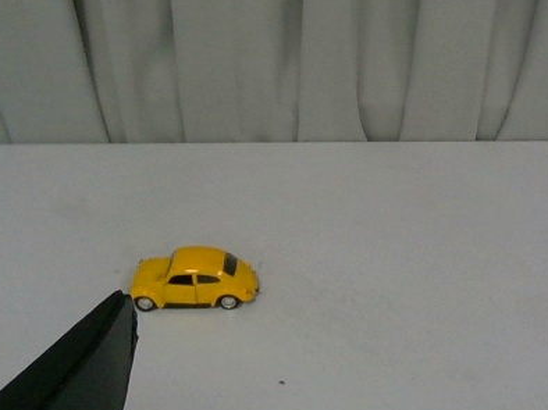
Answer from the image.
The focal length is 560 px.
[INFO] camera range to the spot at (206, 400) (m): 0.361
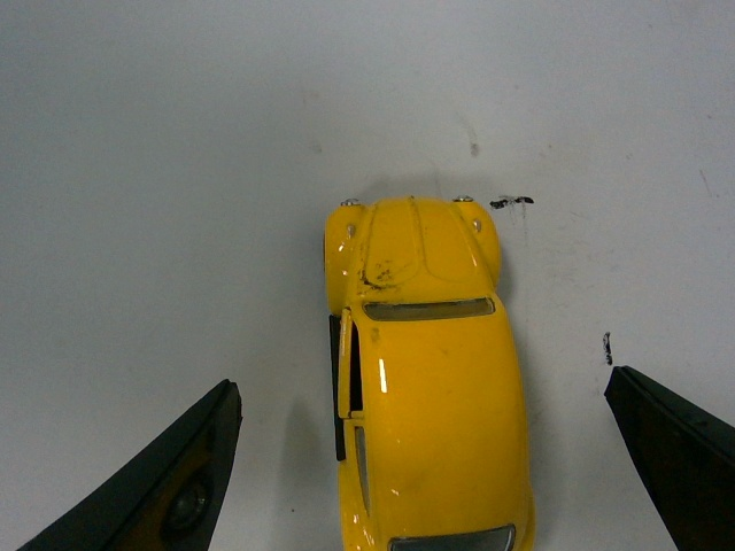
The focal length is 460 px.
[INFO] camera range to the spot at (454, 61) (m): 0.150
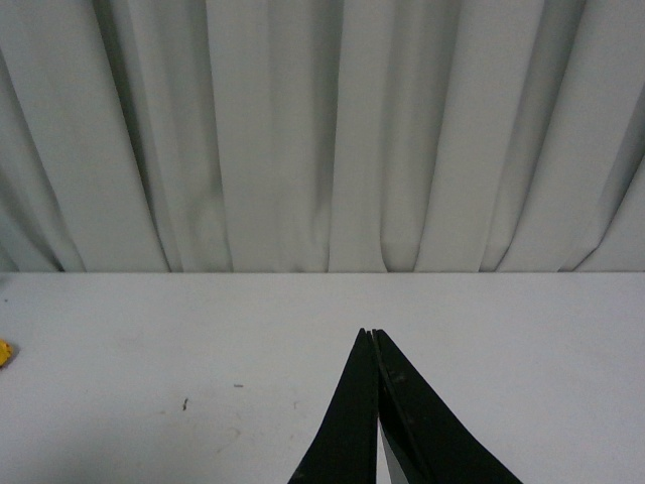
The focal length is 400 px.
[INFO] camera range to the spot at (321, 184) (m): 0.488
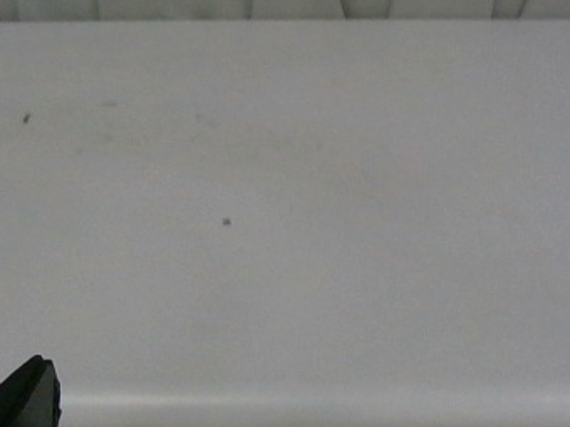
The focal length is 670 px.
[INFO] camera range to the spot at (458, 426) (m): 0.294
